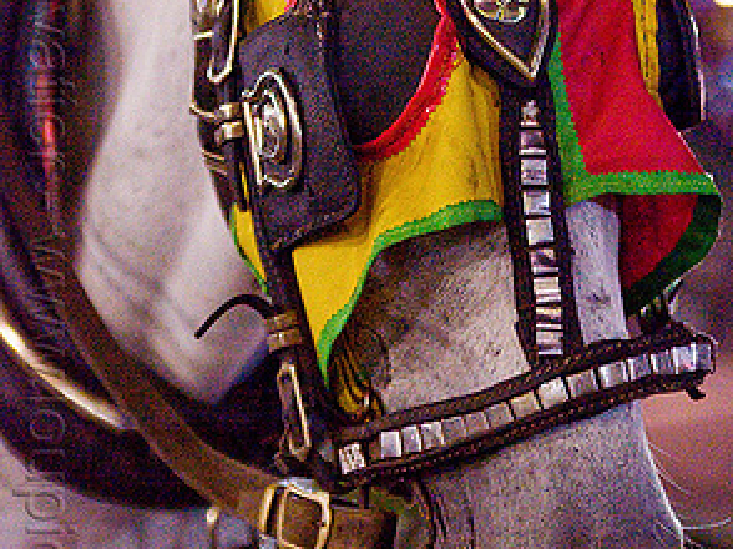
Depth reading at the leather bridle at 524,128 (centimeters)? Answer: about 88.9 cm
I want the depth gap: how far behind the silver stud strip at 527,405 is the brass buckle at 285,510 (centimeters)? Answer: about 13.8 cm
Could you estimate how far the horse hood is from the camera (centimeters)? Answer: about 88.7 cm
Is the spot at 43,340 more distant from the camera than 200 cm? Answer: nope
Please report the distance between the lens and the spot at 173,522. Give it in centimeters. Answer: about 114.2 cm
